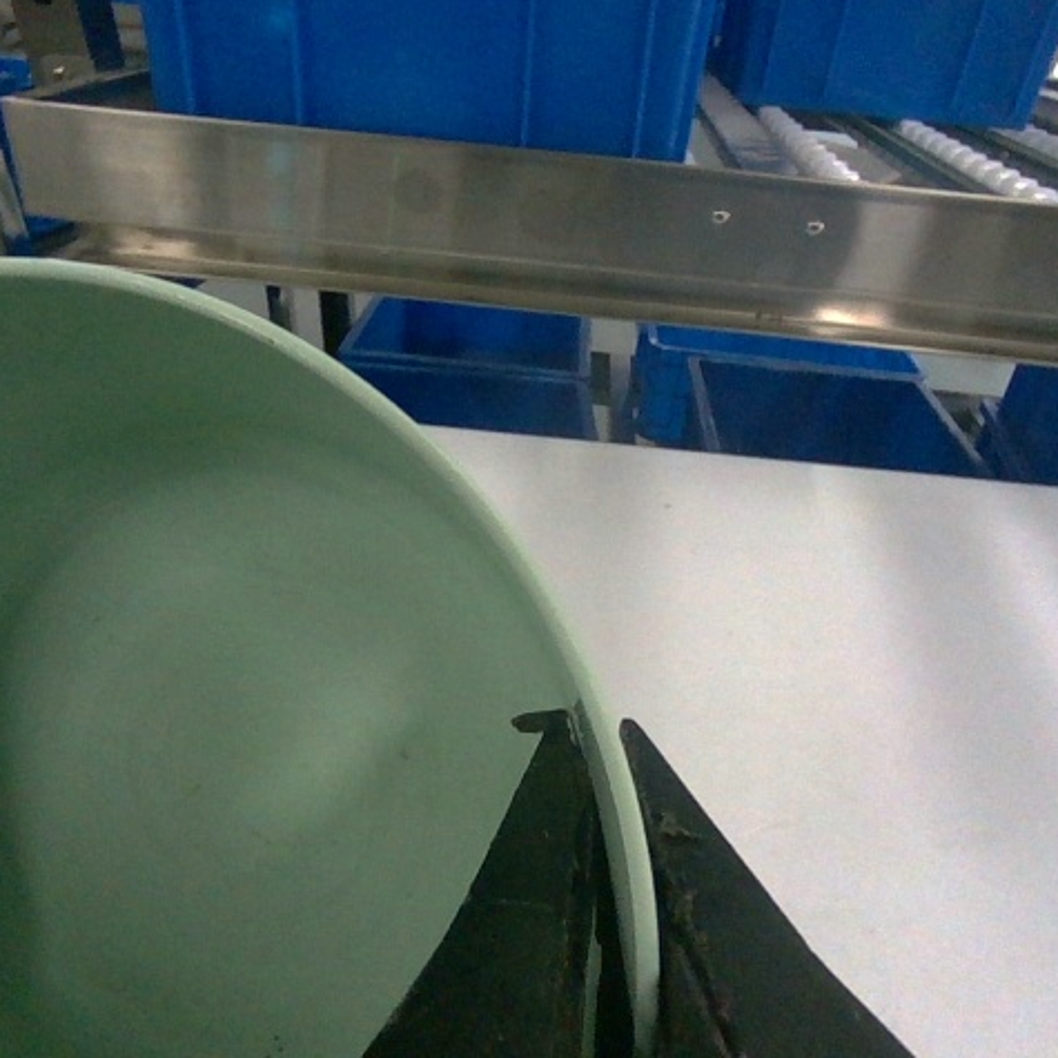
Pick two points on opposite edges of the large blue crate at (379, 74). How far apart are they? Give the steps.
True span ≈ 32.3 cm
Edge pixels: (154, 74), (700, 74)
Span in pixels = 700 - 154 = 546 px
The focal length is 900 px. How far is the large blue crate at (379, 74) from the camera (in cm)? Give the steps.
Depth = focal length * true span / span in pixels = 900 * 32.3 / 546 = 53.2 cm
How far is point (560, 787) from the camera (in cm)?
8.0
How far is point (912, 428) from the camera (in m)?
1.252
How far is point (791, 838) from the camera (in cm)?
40.7
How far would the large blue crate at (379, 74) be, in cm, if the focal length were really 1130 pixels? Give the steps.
Depth = focal length * true span / span in pixels = 1130 * 32.3 / 546 = 66.8 cm
